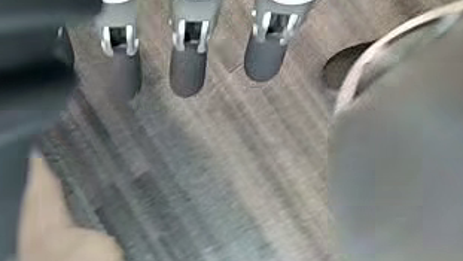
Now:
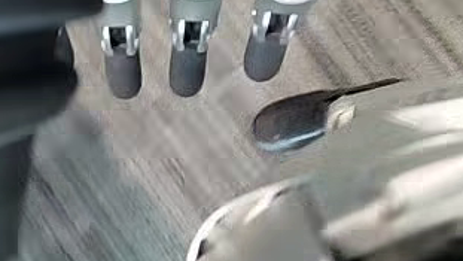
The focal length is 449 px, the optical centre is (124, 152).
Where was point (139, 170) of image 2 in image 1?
[199, 120]
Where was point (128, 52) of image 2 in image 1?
on the gripper
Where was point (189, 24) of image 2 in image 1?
on the gripper
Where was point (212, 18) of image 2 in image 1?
on the gripper
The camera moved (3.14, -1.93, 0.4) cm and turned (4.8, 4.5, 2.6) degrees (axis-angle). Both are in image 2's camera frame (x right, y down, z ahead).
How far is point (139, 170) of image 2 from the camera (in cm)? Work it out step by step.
Match in image 1: (199, 120)
Lens distortion: small
Without the rotation = (199, 120) rotated by (-4.8, -4.5, -2.6) degrees = (162, 155)
Disparity in x = 162 - 139 = 23 px
Pixels from centre = 162 - 124 = 38 px
Depth = (focal length · move right - pixels from centre · move ahead) / disparity = (449 · 3.14 - 38 · 0.4) / 23 = (1409.86 - 15.2) / 23 = 1394.66 / 23 = 60.6 cm
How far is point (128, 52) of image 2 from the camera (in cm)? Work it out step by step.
Match in image 1: it moves with the camera, so can't triangulate
Depth by eye ≈ 17.9 cm
